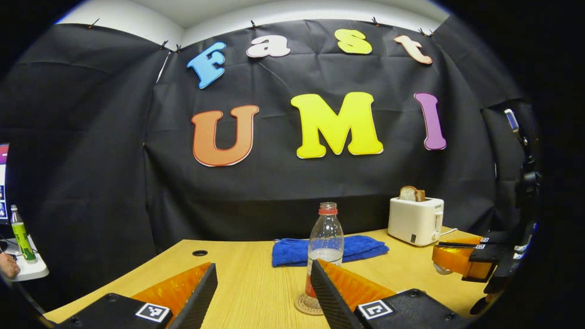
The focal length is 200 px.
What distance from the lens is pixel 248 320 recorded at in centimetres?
19.2

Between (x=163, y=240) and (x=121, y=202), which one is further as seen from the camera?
(x=163, y=240)

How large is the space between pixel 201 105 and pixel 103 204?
642mm

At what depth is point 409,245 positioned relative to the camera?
474 mm

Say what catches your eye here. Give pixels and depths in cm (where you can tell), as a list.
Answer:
- white toaster (415, 220): 47.9 cm
- tabletop (249, 313): 21.3 cm
- round coaster (305, 306): 23.5 cm
- green bottle (21, 240)
- folded blue towel (360, 248): 45.7 cm

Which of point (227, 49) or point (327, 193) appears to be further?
point (227, 49)

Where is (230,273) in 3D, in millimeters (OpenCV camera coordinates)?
(-143, 295, 371)

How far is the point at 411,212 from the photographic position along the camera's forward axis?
0.51m

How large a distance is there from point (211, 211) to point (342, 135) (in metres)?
0.60

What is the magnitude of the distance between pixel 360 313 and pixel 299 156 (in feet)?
2.08

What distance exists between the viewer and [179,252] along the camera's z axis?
468mm

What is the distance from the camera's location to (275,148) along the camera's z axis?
695 mm

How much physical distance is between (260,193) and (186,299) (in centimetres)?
59.1

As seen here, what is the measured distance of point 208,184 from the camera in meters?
0.68

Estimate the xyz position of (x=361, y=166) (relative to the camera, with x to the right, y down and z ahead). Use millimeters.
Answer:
(255, 2, 676)

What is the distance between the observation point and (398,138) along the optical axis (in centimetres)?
69.5

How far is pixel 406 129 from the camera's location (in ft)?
2.29

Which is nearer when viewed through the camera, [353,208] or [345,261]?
[345,261]
